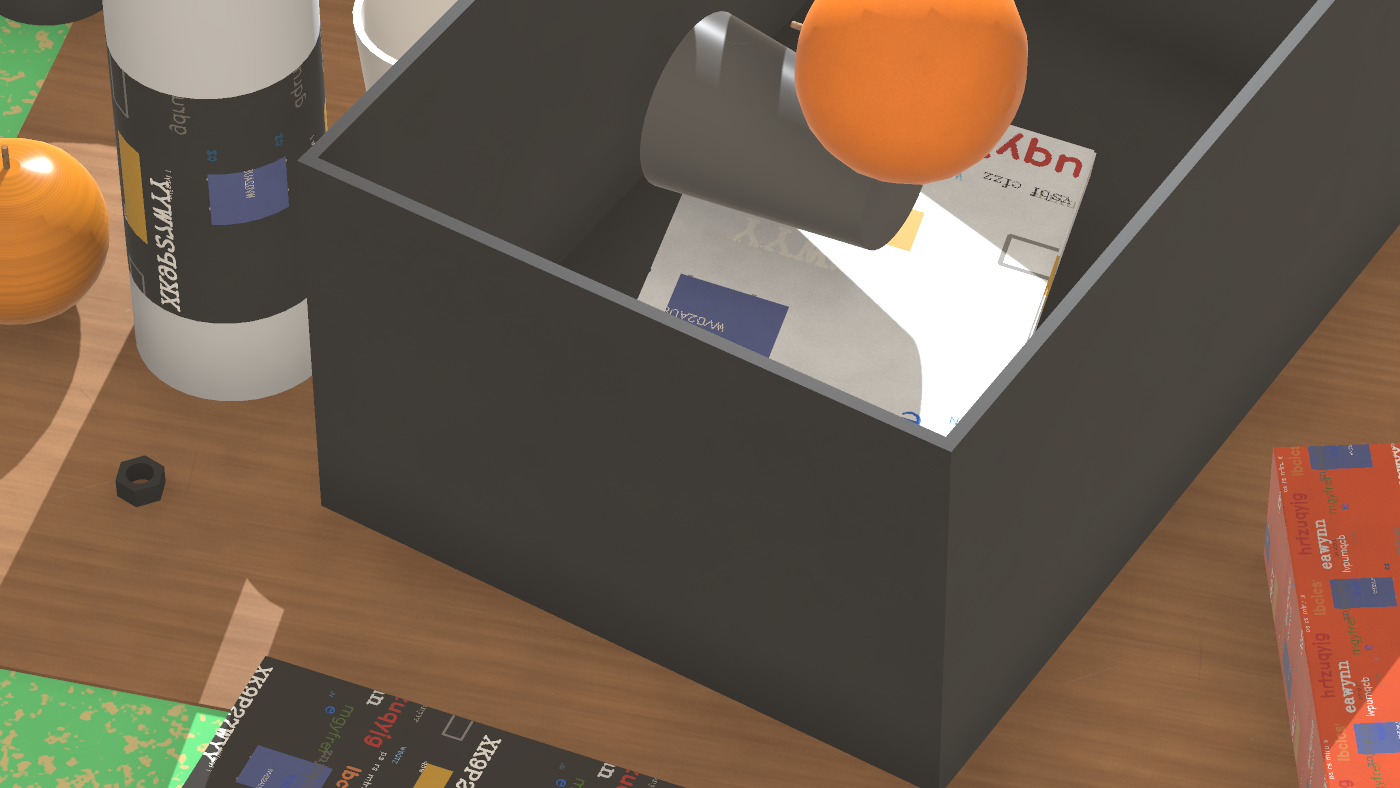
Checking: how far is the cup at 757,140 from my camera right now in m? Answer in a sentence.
In camera coordinates, the cup at 757,140 has a depth of 2.2 metres.
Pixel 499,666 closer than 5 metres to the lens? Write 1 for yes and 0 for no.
1
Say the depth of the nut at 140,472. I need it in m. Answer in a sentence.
The depth of the nut at 140,472 is 2.2 metres.
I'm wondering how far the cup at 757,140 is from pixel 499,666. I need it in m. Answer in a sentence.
From pixel 499,666 to the cup at 757,140 it is 0.2 metres.
